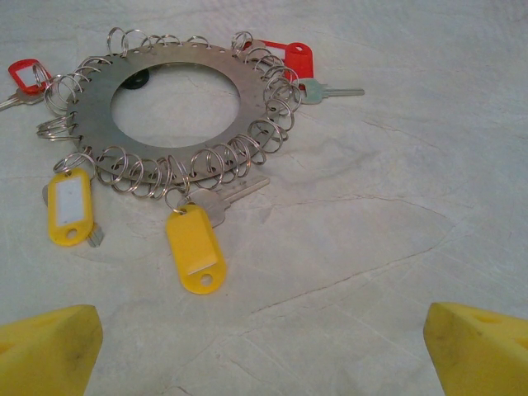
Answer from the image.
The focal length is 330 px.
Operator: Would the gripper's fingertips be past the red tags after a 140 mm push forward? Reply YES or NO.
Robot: NO
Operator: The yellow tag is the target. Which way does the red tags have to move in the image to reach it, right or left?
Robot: left
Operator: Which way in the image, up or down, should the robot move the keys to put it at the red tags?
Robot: up
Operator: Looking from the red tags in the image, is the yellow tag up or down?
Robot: down
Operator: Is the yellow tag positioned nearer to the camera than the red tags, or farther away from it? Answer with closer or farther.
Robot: closer
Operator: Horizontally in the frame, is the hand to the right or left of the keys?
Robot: right
